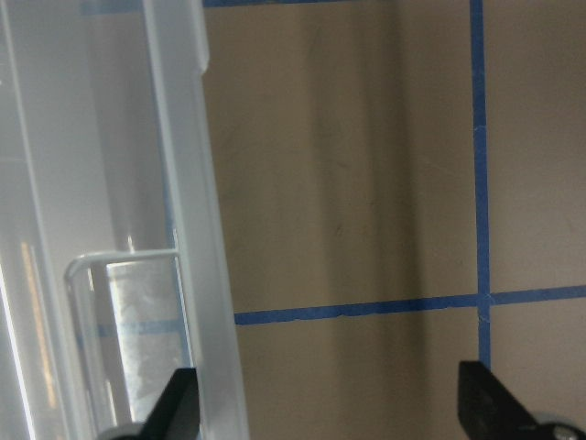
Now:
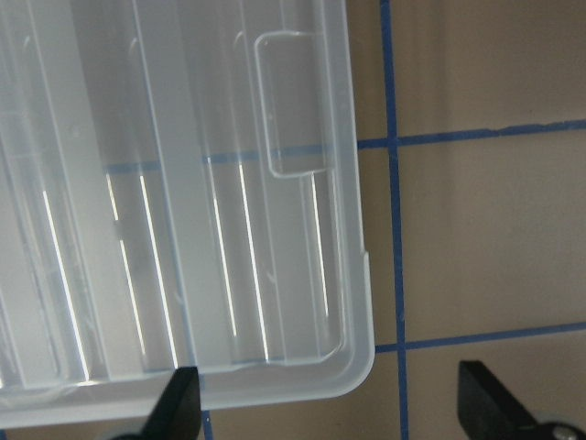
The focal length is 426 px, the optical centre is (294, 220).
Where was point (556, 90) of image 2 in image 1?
out of view
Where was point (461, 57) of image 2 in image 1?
[574, 195]
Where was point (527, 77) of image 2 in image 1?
out of view
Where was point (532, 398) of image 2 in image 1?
out of view
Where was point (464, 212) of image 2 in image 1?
[572, 389]
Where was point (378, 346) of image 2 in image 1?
out of view
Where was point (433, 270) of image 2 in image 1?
out of view
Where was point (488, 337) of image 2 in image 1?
out of view
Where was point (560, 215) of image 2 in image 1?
out of view
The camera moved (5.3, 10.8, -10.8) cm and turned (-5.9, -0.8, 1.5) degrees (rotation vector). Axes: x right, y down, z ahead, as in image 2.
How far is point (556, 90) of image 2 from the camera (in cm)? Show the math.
Same point in image 1: out of view, so can't triangulate
Depth by eye ≈ 44.9 cm
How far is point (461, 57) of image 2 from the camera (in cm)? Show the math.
Same point in image 1: (574, 195)
Lens distortion: small
Corrected for the turn = (574, 195) rotated by (5.9, 0.8, -1.5) degrees = (585, 143)
Parallax in x = 585 − 461 = 124 px
Pixels from centre = 585 − 294 = 291 px
Depth = (focal length × move right − pixels from centre × move ahead) ÷ parallax = (426 × 5.3 − 291 × (-10.8)) ÷ 124 = (2257.8 − (-3142.8)) ÷ 124 = 5400.6 ÷ 124 = 43.6 cm
